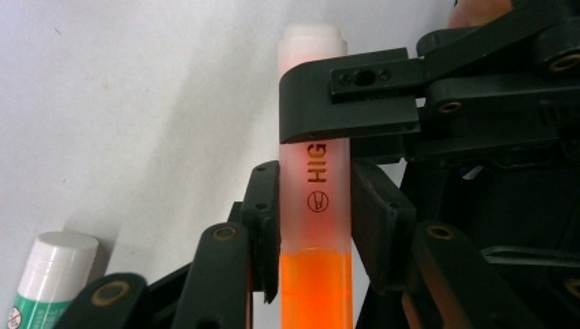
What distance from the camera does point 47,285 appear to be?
0.13 m

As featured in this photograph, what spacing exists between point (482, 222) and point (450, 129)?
170 mm

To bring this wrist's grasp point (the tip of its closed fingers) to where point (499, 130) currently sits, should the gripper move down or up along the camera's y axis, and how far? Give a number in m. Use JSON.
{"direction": "up", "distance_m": 0.018}

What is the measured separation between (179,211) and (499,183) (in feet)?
0.76

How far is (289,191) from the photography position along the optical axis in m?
0.09

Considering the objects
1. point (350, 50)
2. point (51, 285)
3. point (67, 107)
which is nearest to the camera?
point (51, 285)

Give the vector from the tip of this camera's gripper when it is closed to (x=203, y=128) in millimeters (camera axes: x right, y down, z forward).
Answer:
(-60, -29, 58)

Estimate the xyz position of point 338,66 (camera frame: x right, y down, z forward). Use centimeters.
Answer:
(1.2, -2.4, 7.3)

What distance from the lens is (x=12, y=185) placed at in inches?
5.96

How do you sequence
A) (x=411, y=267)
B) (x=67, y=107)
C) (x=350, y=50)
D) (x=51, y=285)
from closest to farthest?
(x=411, y=267), (x=51, y=285), (x=67, y=107), (x=350, y=50)

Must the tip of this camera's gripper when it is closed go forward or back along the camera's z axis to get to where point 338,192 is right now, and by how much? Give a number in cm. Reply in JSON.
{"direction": "back", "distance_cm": 2.9}

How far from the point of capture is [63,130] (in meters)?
0.16

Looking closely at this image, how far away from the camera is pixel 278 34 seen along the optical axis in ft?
0.59

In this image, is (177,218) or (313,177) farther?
(177,218)

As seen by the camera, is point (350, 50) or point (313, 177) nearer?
point (313, 177)

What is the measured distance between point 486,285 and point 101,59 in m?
0.19

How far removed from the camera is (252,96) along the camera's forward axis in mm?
177

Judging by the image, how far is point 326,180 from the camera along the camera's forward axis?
0.08m

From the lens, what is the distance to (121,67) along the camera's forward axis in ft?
0.53

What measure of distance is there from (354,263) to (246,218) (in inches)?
5.45

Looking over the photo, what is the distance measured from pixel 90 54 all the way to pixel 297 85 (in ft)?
0.47

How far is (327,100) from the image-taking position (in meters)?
0.07

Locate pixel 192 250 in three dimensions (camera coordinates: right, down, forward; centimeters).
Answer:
(-5.6, 4.9, 16.9)

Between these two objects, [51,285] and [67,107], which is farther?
[67,107]

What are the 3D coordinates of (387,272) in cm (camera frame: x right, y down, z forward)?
(2.4, 2.6, 7.3)

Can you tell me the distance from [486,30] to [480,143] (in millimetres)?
46

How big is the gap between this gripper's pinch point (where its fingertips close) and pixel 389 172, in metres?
0.10
